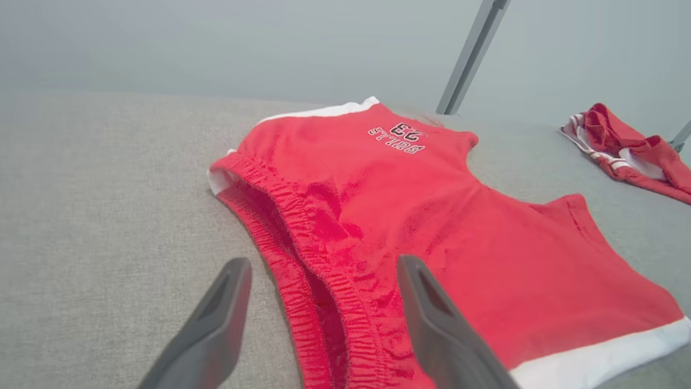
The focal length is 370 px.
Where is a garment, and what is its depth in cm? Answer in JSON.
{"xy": [637, 158], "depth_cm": 47.5}
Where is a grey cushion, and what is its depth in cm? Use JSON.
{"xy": [45, 236], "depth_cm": 20.3}
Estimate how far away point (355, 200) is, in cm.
28.0
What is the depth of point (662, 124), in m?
1.092
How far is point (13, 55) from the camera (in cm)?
54.5
